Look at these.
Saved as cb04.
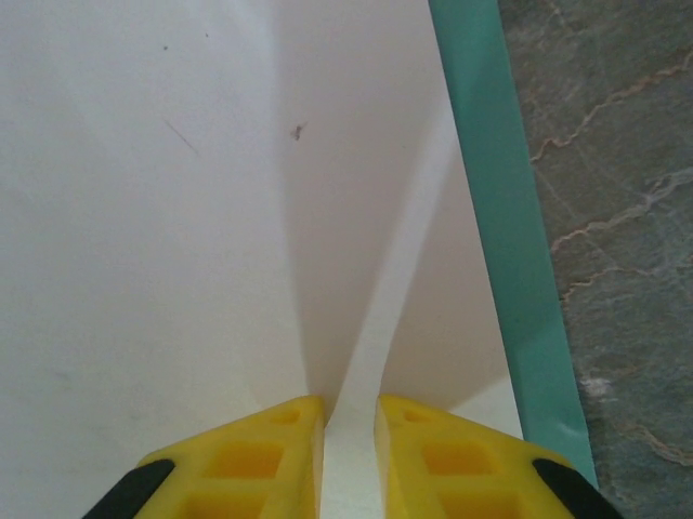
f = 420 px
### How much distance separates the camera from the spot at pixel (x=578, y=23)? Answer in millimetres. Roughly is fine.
About 67 mm.

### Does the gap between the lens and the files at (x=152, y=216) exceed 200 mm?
Nope.

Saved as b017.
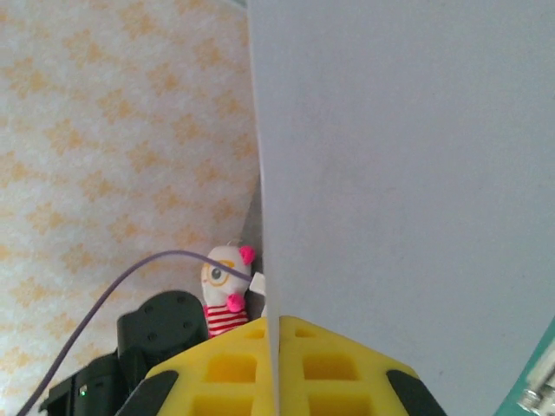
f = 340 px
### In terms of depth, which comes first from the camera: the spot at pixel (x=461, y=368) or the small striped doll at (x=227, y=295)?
The spot at pixel (x=461, y=368).

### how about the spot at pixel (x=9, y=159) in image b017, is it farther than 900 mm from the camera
Nope.

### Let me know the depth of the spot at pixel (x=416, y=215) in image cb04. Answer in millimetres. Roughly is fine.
About 80 mm.

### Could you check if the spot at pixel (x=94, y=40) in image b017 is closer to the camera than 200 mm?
Nope.

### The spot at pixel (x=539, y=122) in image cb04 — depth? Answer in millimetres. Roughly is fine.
About 72 mm.

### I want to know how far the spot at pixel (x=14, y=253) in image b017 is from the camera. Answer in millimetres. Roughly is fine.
About 555 mm.

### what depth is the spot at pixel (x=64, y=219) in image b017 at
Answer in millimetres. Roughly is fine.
About 577 mm.

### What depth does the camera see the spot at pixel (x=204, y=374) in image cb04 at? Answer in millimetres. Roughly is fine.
About 98 mm.

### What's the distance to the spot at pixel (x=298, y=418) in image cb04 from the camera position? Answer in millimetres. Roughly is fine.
About 79 mm.

